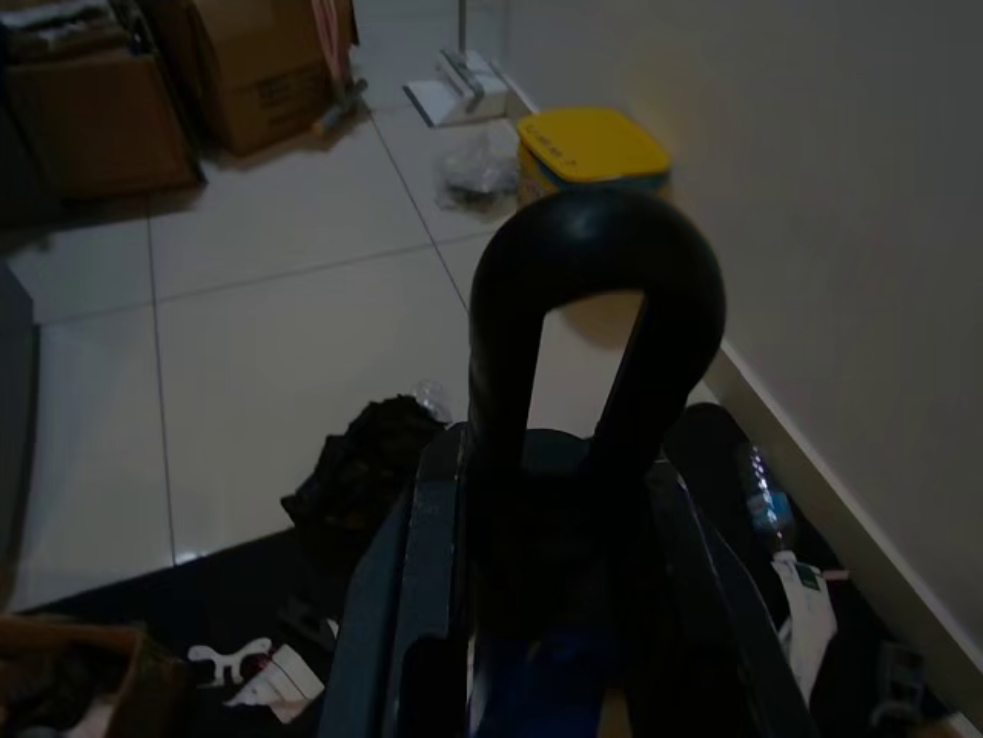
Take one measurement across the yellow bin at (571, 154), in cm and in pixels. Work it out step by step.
Real size ≈ 22.3 cm
Endpoints: (519, 159), (661, 147)
Size in pixels = sqrt((661 - 519)^2 + (159 - 147)^2) = 143 px
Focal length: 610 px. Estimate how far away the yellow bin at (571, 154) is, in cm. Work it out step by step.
Distance from the camera = focal length * real size / size in pixels = 610 * 22.3 / 143 = 95.1 cm
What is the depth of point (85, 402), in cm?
90.5
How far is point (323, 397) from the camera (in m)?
0.933
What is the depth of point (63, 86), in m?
0.982
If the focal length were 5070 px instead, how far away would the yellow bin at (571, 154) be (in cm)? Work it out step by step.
Distance from the camera = focal length * real size / size in pixels = 5070 * 22.3 / 143 = 790.6 cm
